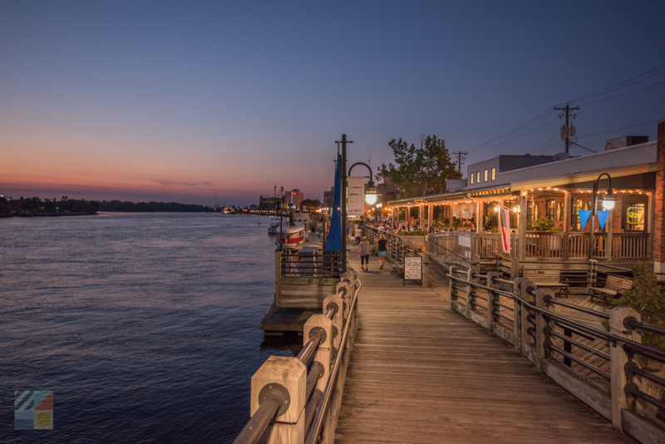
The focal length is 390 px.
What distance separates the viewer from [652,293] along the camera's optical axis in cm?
705

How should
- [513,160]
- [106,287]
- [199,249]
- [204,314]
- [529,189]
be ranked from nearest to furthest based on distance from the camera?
1. [529,189]
2. [204,314]
3. [106,287]
4. [513,160]
5. [199,249]

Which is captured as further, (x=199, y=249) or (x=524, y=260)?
(x=199, y=249)

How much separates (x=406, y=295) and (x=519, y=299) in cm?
646

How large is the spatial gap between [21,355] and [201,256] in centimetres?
3577

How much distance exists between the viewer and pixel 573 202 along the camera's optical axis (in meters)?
23.8

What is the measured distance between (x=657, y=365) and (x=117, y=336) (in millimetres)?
19207

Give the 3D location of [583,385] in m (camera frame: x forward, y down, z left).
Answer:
(5.30, 2.22, -3.40)

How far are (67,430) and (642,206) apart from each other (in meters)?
25.4

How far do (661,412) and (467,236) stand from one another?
14.0 m

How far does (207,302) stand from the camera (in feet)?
80.3

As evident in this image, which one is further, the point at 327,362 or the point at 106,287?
the point at 106,287

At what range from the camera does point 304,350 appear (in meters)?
3.01

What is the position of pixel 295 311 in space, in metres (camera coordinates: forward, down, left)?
(15.75, 3.60, 1.49)

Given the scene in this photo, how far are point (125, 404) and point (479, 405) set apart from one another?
10647mm

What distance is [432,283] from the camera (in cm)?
1656

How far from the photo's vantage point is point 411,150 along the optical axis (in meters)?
54.5

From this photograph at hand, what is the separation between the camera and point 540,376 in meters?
6.25

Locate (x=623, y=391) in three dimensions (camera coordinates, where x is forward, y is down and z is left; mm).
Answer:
(4469, 1935, -3333)

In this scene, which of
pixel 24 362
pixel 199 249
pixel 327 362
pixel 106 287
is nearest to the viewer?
pixel 327 362

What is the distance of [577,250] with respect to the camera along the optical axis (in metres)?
16.8

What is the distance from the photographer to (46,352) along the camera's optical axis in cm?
1577

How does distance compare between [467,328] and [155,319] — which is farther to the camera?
[155,319]
